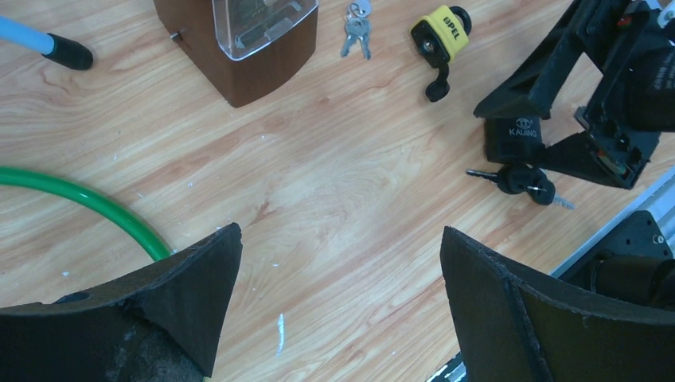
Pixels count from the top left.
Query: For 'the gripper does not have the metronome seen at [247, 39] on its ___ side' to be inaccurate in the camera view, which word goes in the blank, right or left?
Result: Left.
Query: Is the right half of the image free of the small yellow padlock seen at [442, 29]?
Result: No.
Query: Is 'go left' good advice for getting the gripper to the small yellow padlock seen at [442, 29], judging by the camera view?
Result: No.
